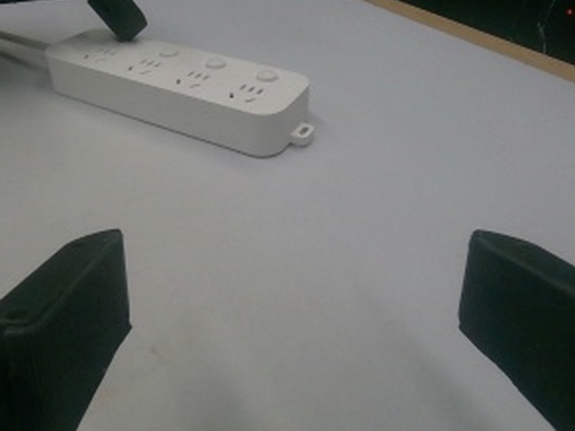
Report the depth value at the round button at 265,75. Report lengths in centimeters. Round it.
29 cm

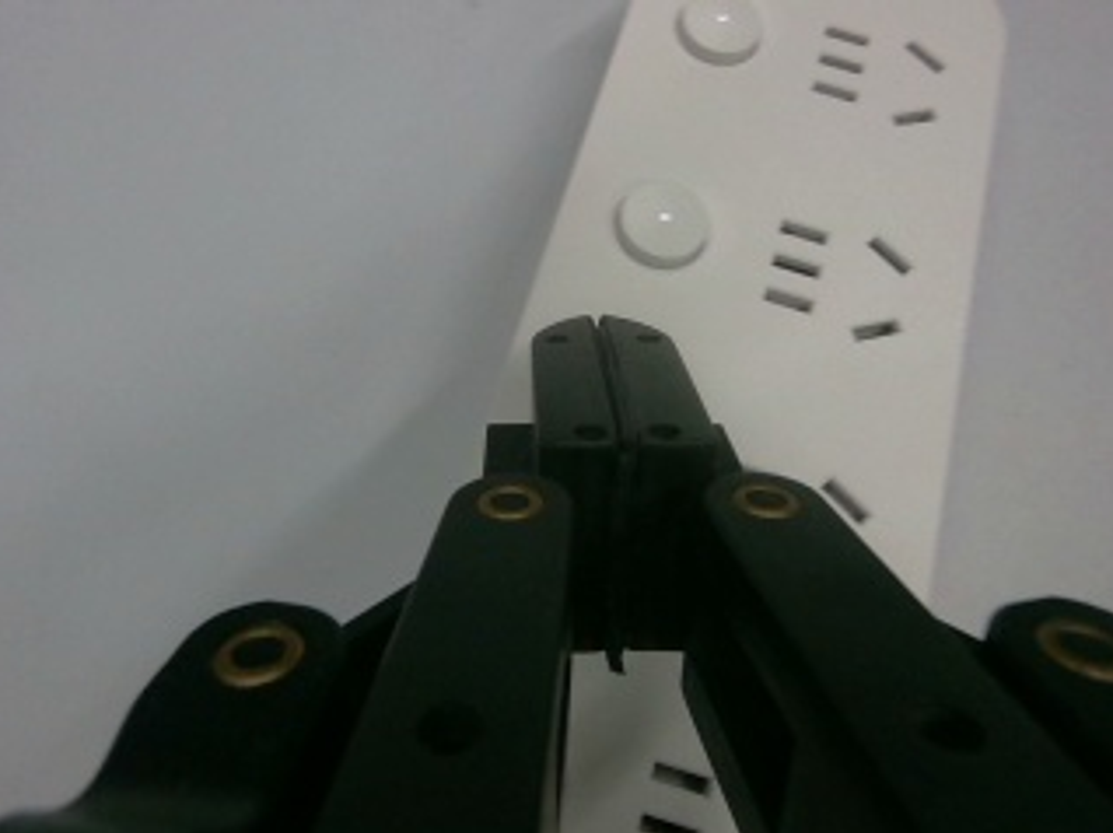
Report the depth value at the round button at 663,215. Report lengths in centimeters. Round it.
12 cm

